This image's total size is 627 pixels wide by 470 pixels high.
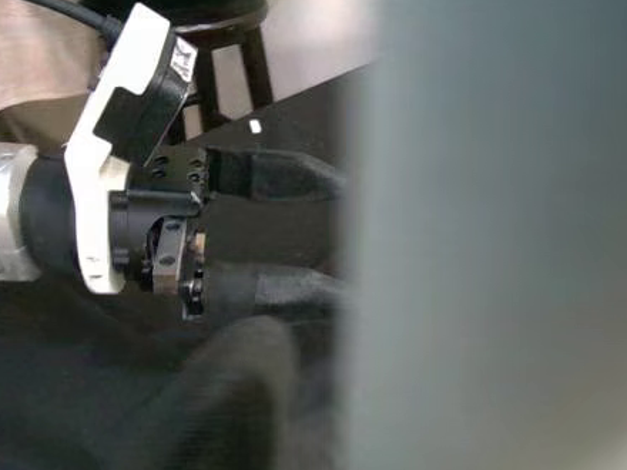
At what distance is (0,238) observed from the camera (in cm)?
25.4

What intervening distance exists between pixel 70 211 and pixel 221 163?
69 mm

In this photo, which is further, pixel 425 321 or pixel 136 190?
pixel 136 190

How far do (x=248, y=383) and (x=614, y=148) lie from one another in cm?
5.9

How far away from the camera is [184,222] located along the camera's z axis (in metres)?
0.25

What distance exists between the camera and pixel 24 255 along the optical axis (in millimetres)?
263

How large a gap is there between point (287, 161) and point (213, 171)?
37 mm

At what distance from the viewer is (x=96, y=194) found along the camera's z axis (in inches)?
9.57

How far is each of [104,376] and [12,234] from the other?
0.313ft

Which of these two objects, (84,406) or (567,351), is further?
(84,406)

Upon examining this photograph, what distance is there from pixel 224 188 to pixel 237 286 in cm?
5.1

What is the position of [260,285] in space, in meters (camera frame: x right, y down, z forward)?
(-0.024, 0.023, 0.269)

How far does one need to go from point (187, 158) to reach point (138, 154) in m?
0.02

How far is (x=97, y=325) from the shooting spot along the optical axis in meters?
0.34

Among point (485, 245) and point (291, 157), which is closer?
point (485, 245)

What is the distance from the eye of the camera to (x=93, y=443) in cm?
28.5

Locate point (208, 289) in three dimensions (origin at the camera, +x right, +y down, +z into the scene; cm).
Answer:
(-4.7, 2.5, 26.5)

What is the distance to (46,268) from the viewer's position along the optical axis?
272 millimetres

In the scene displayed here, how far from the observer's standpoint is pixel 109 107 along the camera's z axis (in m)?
0.22

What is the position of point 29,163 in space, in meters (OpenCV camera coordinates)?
(-0.118, -0.030, 0.257)

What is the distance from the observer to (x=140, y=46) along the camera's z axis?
0.22m
